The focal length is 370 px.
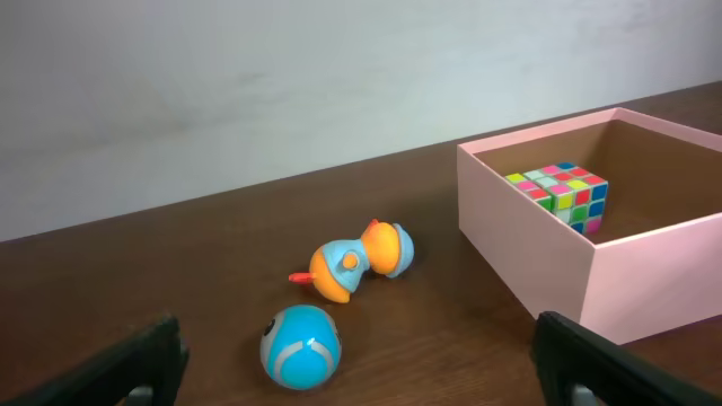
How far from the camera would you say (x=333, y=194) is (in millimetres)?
547

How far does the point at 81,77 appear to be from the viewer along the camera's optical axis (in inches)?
19.72

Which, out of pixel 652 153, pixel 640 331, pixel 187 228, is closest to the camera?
pixel 640 331

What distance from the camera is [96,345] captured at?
353 mm

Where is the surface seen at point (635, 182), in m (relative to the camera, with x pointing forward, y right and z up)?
(0.372, 0.281, 0.022)

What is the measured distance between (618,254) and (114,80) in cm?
61.5

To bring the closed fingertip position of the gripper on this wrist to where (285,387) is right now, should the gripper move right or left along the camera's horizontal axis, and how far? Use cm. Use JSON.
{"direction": "left", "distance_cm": 5.7}

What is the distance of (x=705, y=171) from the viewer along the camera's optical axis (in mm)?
306

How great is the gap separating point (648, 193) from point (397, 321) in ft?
0.923

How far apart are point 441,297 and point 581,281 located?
13.1 centimetres

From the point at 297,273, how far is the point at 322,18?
0.373m

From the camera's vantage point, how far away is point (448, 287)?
1.135 feet

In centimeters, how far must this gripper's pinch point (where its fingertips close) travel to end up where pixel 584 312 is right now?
20.6

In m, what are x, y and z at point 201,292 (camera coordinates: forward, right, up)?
(0.397, -0.174, -0.097)

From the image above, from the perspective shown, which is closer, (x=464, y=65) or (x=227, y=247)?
(x=227, y=247)

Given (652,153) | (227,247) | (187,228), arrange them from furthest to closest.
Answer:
1. (187,228)
2. (227,247)
3. (652,153)

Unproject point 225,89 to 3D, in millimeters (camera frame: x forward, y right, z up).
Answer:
(544, -203, 170)

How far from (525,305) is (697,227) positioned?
13.4cm

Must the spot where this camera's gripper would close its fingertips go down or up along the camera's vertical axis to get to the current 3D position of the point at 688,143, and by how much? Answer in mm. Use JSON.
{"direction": "up", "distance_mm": 86}

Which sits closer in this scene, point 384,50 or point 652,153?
point 652,153

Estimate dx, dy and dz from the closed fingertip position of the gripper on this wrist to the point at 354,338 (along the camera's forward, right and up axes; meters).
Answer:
(0.215, -0.005, -0.081)

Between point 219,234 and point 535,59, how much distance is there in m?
0.575

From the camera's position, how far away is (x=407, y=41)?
1.843 feet

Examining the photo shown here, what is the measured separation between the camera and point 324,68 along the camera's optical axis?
0.557 metres

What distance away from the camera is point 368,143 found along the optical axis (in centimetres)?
62.7

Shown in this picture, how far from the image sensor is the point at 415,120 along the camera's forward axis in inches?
24.50

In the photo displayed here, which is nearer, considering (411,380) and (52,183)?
(411,380)
